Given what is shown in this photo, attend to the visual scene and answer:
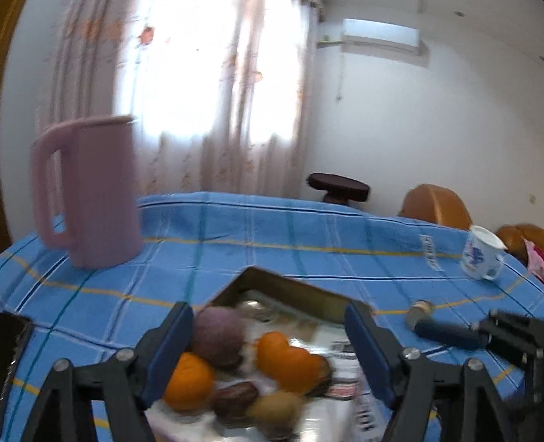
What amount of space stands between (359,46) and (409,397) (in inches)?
115.95

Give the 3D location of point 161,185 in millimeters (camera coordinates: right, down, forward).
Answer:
(-551, -189, 1128)

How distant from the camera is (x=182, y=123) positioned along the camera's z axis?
1109 mm

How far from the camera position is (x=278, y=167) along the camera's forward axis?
7.191 ft

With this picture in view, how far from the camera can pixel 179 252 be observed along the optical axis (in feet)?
1.177

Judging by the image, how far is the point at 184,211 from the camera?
1.379 ft

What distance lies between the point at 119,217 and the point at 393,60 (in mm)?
2806

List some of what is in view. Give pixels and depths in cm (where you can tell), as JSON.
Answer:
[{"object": "pink jug", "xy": [90, 194], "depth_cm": 25.5}, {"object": "greenish-brown fruit", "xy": [276, 410], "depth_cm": 11.4}, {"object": "purple fruit", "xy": [217, 337], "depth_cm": 16.4}, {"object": "white mug", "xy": [481, 253]}, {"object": "dark brown fruit", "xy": [235, 397], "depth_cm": 12.7}, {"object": "shallow metal tray", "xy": [294, 285], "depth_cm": 25.7}]

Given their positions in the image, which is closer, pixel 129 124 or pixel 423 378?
pixel 423 378

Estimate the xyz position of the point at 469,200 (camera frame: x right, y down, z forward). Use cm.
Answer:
(211.5, -27.7, 195.8)

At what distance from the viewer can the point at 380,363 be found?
0.069 metres

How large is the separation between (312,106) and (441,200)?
5.789 ft

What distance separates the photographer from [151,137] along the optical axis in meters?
0.961

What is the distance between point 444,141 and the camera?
1.959 m

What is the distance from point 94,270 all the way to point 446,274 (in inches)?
24.74

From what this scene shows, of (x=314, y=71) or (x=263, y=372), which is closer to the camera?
(x=263, y=372)

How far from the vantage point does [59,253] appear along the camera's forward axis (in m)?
0.277

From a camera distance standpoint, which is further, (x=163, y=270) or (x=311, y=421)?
(x=163, y=270)
